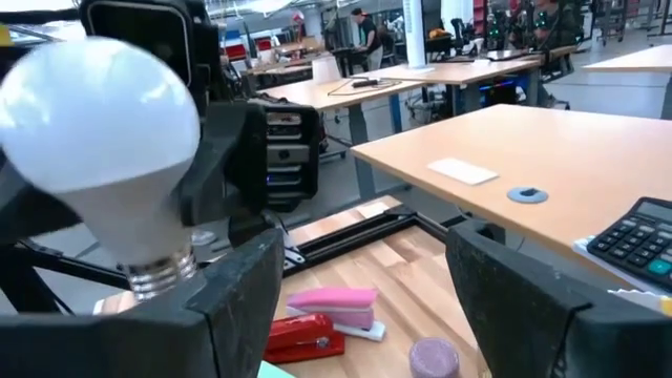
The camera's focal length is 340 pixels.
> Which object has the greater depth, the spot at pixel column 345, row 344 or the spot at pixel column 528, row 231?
The spot at pixel column 528, row 231.
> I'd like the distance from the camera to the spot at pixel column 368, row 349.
0.499m.
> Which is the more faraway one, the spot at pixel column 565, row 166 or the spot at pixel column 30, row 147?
The spot at pixel column 565, row 166.
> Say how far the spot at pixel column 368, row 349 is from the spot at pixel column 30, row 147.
0.492m.
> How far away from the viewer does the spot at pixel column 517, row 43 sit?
3.155m.
